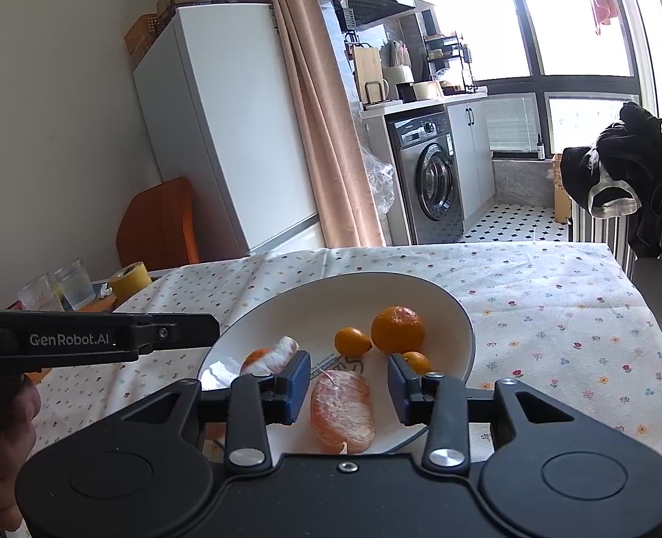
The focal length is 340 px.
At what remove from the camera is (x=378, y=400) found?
219mm

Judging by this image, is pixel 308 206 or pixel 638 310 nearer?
pixel 638 310

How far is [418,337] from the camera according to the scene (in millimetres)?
238

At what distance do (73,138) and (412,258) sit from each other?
4.553 feet

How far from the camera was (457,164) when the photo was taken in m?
1.966

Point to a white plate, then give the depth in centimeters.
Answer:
(337, 287), 31.9 centimeters

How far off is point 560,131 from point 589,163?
168.9 centimetres

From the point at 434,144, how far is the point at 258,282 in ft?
5.311

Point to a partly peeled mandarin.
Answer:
(269, 359)

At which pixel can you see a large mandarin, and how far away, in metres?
[398,329], 0.238 metres

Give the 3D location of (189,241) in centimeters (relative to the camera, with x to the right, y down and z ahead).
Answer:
(-46.9, -9.2, 105.5)

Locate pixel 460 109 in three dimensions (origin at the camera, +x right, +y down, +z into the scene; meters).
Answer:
(0.835, -1.051, 1.941)

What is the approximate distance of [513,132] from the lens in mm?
2238

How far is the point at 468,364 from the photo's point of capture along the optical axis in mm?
180

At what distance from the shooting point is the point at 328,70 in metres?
1.107

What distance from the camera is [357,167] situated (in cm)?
126.1

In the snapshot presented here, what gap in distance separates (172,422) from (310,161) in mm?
1200

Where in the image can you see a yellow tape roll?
[130, 279]

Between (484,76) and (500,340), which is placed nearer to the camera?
(500,340)

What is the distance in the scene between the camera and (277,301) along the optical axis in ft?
1.043

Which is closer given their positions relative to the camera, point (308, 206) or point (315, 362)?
point (315, 362)
